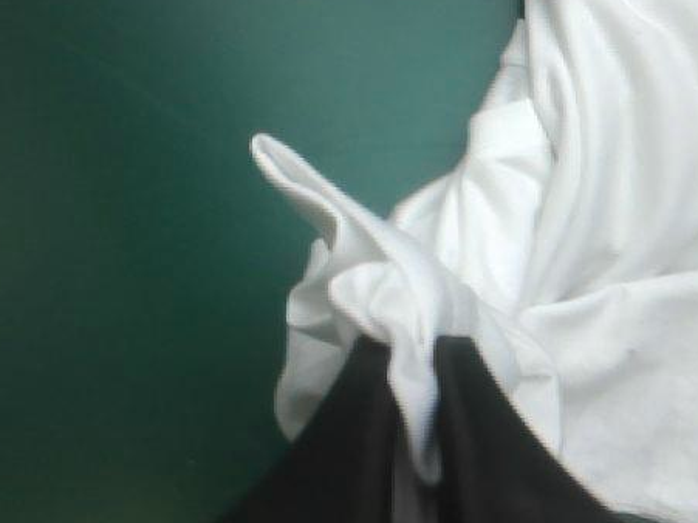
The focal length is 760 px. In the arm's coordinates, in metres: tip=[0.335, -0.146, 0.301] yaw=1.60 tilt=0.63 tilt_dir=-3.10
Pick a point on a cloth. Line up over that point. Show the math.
Cloth: at (622, 242)
Going straight down, the gripper lands at: (426, 396)
Error right in the picture ≈ 0.076 m
Error up in the picture ≈ 0.054 m
Picture right, in the arm's axes = (cos(yaw), sin(yaw)) = (cos(1.60), sin(1.60)) = (-0.029, 1.000)
Picture up, in the arm's axes = (-sin(yaw), cos(yaw)) = (-1.000, -0.029)
Move = error right × picture right + error up × picture up = 0.076 × (-0.029, 1.000) + 0.054 × (-1.000, -0.029) = (-0.056, 0.074) m
Target = tip + move = (0.335, -0.146) + (-0.056, 0.074) = (0.279, -0.072) m
Distance to move = √((-0.056)² + 0.074²) = 0.093 m
Lined up before the move (within 0.02 m)? 0.093 ≥ 0.02, so no
